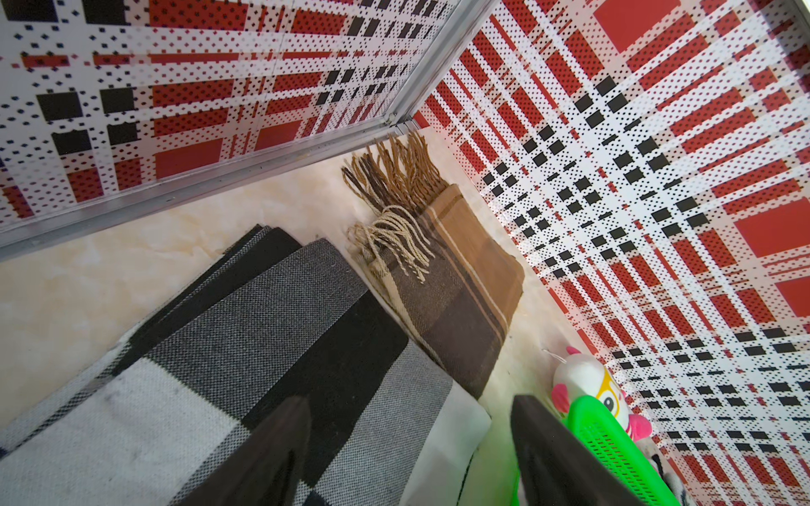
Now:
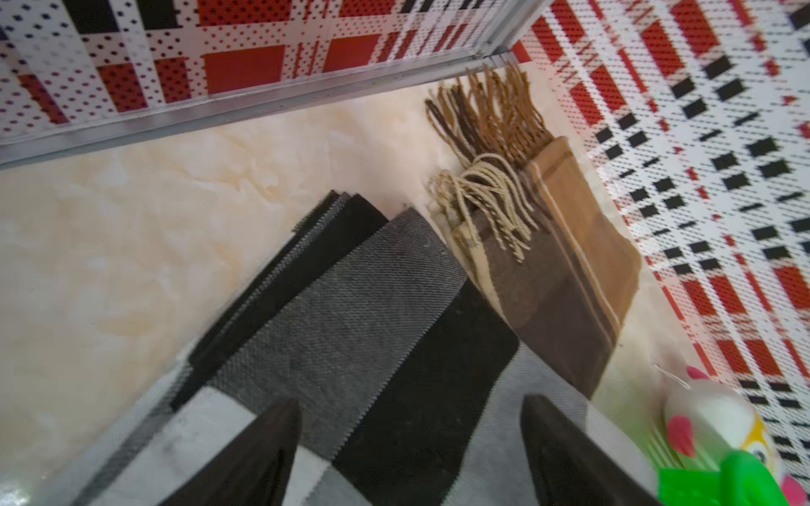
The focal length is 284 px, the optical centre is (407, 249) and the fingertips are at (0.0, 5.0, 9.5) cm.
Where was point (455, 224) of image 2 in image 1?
[370, 261]
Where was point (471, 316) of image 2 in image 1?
[368, 319]
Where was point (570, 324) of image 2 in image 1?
[466, 325]
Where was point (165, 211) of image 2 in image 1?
[132, 279]
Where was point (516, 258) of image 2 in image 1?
[419, 280]
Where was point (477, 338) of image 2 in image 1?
[372, 336]
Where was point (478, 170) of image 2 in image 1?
[384, 219]
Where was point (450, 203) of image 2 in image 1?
[364, 246]
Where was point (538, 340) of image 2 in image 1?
[439, 340]
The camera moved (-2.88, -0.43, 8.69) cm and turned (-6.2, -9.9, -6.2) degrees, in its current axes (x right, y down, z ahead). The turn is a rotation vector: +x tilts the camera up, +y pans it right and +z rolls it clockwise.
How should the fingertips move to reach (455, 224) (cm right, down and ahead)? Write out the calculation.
In image 1: (370, 261)
Lens distortion: small
Without the rotation = (370, 261) rotated by (6.2, 9.9, 6.2) degrees = (420, 229)
Disparity in x = 420 - 455 = -35 px
Pixels from centre = 420 - 407 = 13 px
Depth = (focal length × move right - pixels from centre × move ahead) / disparity = (284 × (-2.88) - 13 × 8.69) / (-35) = (-817.92 - 112.97) / (-35) = -930.89 / (-35) = 26.6 cm
Right of the camera ≈ 4.6 cm
Down from the camera ≈ -2.2 cm
From the fingertips = (right, down, depth) - fingertips = (4.6, -2.2, 26.6) - (0.0, 5.0, 9.5) = (4.6, -7.2, 17.1) cm
Between the fingers? no
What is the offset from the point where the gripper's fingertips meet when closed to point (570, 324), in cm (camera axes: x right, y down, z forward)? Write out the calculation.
In image 1: (466, 325)
Lens distortion: small
Without the rotation = (466, 325) rotated by (6.2, 9.9, 6.2) degrees = (510, 304)
Disparity in x = 510 - 570 = -60 px
Pixels from centre = 510 - 407 = 103 px
Depth = (focal length × move right - pixels from centre × move ahead) / disparity = (284 × (-2.88) - 103 × 8.69) / (-60) = (-817.92 - 895.07) / (-60) = -1712.99 / (-60) = 28.5 cm
Right of the camera ≈ 16.4 cm
Down from the camera ≈ 7.0 cm
From the fingertips = (right, down, depth) - fingertips = (16.4, 7.0, 28.5) - (0.0, 5.0, 9.5) = (16.4, 2.0, 19.0) cm
Between the fingers? no
